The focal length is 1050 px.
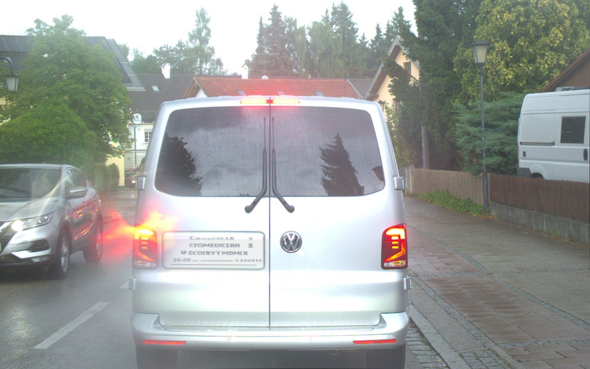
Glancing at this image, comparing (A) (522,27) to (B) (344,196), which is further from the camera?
(A) (522,27)

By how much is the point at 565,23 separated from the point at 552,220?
9679 millimetres

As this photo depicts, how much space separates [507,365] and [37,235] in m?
7.85

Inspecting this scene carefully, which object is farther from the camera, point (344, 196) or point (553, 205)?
point (553, 205)

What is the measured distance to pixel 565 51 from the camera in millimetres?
28350

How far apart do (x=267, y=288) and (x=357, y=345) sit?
2.16 ft

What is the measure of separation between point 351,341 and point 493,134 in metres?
20.6

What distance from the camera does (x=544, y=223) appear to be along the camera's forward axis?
2019 centimetres

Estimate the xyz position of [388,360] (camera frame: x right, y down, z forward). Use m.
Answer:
(0.59, 1.10, 6.50)

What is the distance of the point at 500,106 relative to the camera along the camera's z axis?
1037 inches

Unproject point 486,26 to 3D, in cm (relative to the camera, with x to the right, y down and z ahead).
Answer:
(563, -447, 3067)

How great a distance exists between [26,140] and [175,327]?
131 ft

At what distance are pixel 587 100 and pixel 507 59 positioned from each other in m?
7.24

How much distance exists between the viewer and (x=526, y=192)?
73.5ft

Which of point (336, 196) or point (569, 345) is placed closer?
point (336, 196)

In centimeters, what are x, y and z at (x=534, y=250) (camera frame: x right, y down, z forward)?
(387, 110, 1686)

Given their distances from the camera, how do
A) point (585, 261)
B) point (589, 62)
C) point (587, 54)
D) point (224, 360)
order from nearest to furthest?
point (224, 360) < point (585, 261) < point (589, 62) < point (587, 54)

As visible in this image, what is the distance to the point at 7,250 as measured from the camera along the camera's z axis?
13766mm

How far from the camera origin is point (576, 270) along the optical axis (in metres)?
14.2

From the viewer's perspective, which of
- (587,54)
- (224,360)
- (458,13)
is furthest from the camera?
(458,13)

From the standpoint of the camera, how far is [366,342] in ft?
21.3

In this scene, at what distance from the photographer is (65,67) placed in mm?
51705

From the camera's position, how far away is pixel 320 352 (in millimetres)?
6504
